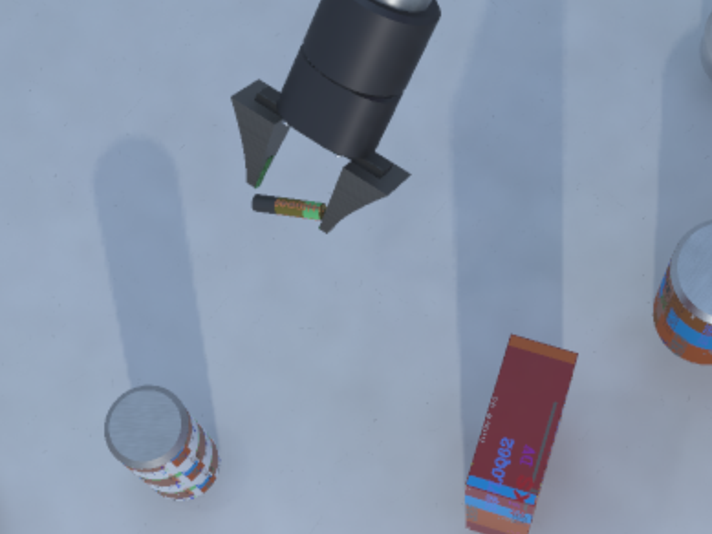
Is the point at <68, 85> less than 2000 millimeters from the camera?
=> Yes
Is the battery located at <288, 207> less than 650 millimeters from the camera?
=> No
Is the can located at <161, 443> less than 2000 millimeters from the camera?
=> Yes
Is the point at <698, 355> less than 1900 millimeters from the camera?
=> Yes
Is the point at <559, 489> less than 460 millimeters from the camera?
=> No
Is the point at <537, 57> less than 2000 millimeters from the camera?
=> Yes
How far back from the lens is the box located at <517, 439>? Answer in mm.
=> 888 millimeters
